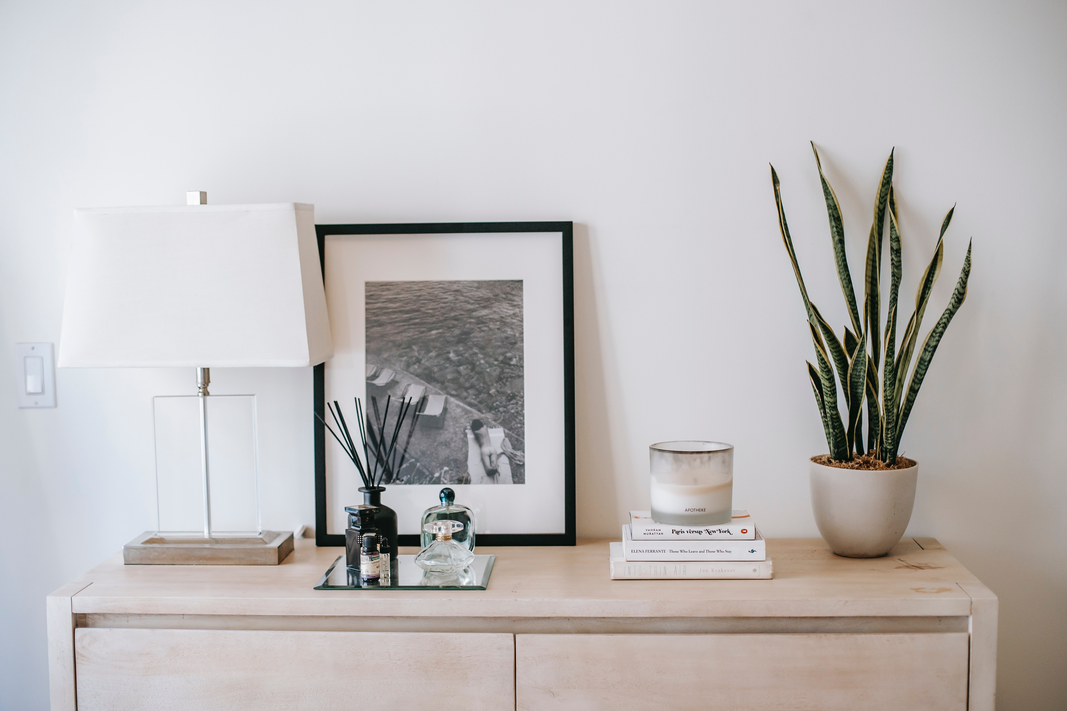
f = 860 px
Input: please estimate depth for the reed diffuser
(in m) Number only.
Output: 1.46
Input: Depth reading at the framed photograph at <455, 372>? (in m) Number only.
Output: 1.46
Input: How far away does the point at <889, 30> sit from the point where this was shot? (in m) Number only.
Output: 1.43
